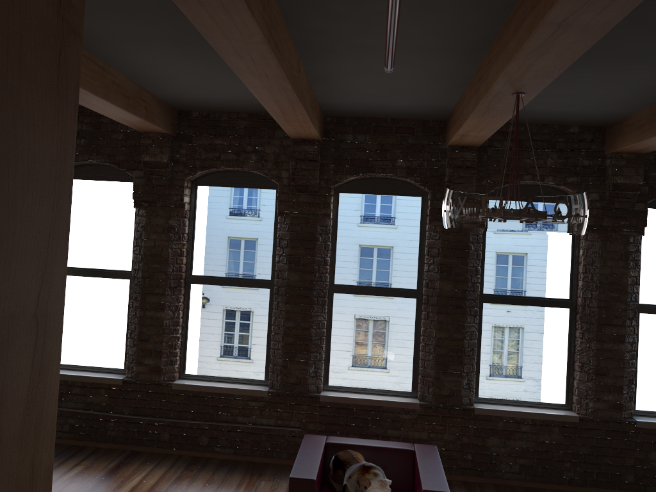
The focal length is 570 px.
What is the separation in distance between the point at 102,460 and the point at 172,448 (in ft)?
2.08

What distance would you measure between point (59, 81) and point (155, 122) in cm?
432

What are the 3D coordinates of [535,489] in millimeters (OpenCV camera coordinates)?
(1919, 2487, 5240)

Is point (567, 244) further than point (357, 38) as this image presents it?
Yes

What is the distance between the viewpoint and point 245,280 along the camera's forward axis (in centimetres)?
575

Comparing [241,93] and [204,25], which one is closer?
[204,25]

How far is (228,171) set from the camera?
5.79 m

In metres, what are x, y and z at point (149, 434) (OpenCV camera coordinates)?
(-1.77, 2.12, 5.62)

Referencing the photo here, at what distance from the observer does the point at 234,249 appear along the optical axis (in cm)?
580

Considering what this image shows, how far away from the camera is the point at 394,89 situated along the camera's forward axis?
4403 mm

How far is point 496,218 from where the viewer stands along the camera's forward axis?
297 centimetres

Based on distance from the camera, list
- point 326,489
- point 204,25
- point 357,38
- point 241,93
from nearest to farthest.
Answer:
point 204,25 → point 357,38 → point 326,489 → point 241,93

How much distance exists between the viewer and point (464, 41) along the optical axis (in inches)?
129

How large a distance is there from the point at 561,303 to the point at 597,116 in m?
1.79

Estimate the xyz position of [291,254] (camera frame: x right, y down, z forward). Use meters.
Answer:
(-0.35, 0.33, 5.55)

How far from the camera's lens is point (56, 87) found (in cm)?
98

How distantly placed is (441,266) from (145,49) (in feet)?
10.7

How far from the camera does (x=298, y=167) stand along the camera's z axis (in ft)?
17.6

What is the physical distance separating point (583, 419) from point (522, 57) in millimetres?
3960

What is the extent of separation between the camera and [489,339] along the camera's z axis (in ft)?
18.2

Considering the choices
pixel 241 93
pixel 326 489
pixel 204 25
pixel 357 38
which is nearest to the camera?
pixel 204 25

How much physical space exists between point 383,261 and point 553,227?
2.83 meters

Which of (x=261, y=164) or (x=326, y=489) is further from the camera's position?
(x=261, y=164)
